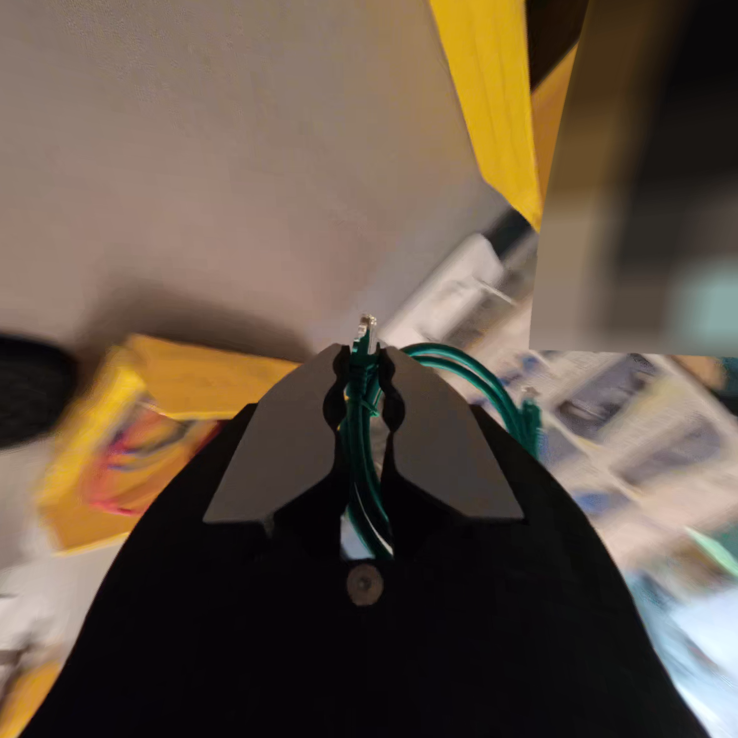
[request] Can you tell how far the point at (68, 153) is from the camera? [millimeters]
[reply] around 175 mm
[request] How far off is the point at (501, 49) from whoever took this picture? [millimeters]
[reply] around 181 mm
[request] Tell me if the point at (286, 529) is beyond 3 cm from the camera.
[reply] yep
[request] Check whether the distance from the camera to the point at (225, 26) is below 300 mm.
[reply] yep
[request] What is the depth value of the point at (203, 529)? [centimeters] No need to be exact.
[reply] around 6 cm
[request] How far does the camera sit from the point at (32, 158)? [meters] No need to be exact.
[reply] around 0.17 m
